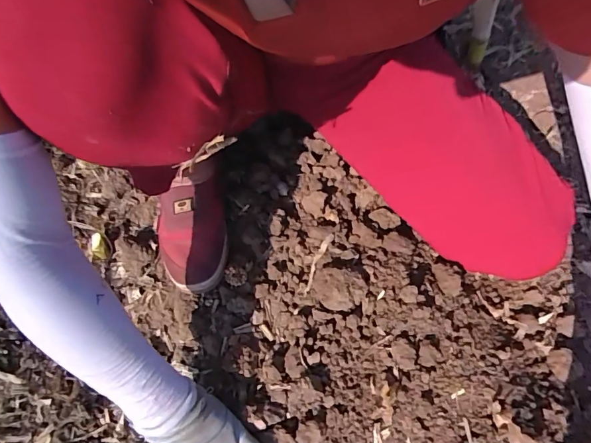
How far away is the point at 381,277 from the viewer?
534mm

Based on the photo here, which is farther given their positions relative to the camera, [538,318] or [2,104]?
[538,318]

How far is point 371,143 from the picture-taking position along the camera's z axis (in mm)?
569

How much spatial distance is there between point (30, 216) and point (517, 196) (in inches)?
20.40

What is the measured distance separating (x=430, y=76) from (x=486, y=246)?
22.3 centimetres

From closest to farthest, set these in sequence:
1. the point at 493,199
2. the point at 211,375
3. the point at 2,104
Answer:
1. the point at 2,104
2. the point at 211,375
3. the point at 493,199

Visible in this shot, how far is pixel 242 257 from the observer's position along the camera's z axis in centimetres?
56.8

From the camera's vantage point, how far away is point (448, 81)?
20.78 inches

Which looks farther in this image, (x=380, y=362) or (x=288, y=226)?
(x=288, y=226)

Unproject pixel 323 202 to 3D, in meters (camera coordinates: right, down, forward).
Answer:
(0.037, -0.026, 0.600)

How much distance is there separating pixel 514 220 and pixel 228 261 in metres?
0.36

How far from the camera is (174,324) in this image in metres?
0.54

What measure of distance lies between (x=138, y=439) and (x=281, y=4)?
1.670 ft

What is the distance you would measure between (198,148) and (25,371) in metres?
0.43

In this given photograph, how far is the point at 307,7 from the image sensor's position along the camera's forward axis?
0.24 metres

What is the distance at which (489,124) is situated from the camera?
53.5cm

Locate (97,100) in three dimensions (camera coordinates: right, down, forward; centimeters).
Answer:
(-10.5, -6.4, 21.4)

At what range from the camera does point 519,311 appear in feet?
1.98

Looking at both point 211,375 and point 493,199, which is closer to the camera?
point 211,375

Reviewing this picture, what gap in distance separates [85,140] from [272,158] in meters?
0.43

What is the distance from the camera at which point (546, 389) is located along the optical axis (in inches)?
21.71

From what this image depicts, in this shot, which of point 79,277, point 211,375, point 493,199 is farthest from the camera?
point 493,199

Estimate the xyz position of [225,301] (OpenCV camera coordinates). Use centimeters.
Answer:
(-9.1, 10.3, 54.0)
